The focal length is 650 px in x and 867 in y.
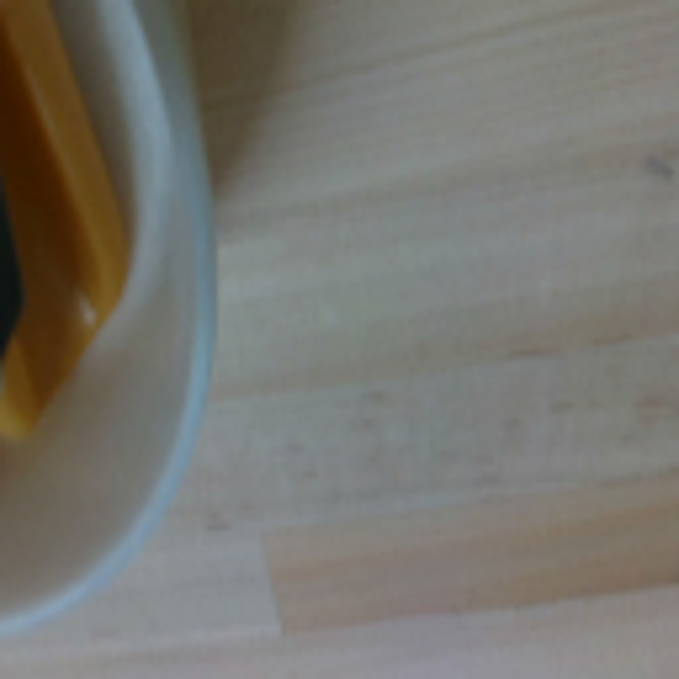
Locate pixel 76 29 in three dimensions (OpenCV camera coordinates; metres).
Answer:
(-0.043, -0.037, 0.107)

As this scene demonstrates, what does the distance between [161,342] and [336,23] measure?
5.1cm

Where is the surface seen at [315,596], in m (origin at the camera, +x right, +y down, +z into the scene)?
(-0.007, 0.055, 0.186)

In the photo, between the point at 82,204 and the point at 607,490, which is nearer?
the point at 82,204

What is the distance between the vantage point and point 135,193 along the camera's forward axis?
0.116 metres

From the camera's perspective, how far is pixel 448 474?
6.45 inches

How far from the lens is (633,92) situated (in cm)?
12.0

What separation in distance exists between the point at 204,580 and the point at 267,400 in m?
0.054

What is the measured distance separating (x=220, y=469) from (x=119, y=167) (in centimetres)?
6.8

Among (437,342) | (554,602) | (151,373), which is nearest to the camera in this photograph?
(151,373)

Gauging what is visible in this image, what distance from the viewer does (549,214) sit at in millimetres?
131

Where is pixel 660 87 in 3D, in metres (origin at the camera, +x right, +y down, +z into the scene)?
(0.058, -0.034, 0.119)

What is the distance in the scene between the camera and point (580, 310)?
0.141m

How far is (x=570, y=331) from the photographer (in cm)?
14.4

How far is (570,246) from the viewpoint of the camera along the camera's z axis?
0.439ft

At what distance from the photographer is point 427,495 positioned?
0.168 meters

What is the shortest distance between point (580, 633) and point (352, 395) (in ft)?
0.315

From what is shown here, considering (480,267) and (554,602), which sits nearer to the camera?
(480,267)

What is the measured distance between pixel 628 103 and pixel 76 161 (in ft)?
0.318

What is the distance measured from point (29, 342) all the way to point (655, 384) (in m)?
0.130

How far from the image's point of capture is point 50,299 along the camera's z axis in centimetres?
11.2

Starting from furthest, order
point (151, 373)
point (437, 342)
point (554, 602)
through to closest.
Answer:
point (554, 602) → point (437, 342) → point (151, 373)

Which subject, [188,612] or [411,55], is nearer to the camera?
[411,55]
